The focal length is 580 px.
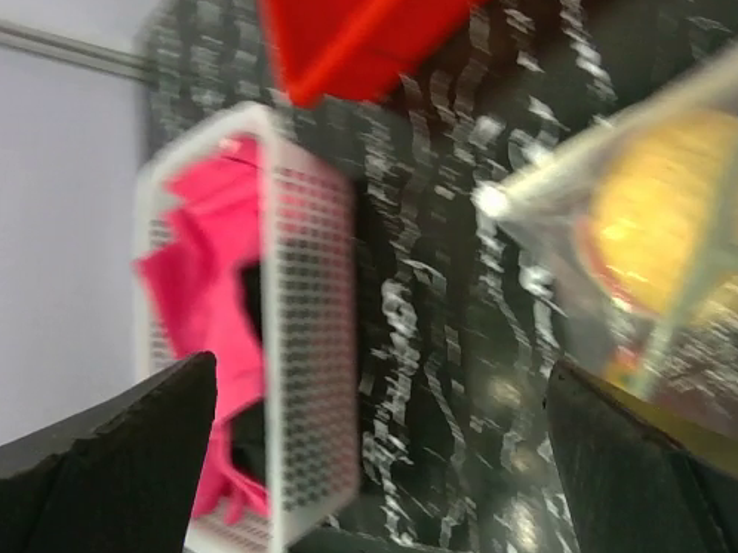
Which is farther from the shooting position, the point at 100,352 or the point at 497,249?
the point at 100,352

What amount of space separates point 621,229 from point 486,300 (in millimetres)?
172

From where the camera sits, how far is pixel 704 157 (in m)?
0.20

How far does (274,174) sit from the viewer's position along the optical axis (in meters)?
0.41

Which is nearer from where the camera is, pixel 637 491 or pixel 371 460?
pixel 637 491

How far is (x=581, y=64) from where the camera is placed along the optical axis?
33.9cm

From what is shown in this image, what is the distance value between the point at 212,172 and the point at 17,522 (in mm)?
463

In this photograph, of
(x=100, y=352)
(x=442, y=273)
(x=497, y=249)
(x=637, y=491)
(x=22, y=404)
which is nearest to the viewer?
(x=637, y=491)

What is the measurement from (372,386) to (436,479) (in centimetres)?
9.2

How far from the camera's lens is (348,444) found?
0.47 metres

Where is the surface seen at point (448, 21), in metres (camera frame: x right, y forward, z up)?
(0.057, 0.419, 0.183)

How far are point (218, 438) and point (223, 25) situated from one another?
49.4 centimetres

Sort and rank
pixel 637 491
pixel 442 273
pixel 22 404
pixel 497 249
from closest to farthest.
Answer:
pixel 637 491, pixel 497 249, pixel 442 273, pixel 22 404

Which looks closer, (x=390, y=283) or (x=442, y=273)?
(x=442, y=273)

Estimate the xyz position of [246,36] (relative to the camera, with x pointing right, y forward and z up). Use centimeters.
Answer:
(-13.5, 65.0, 26.5)

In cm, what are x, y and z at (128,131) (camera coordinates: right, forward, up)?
(-39.3, 95.8, 23.6)

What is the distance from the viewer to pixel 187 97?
2.526 ft

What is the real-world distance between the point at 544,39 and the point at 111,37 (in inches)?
31.66

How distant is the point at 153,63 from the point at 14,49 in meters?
0.21

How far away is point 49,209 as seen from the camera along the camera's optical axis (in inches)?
33.75

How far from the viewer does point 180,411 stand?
4.88 inches

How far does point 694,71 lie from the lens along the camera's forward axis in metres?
0.29

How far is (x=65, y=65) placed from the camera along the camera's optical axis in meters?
0.92
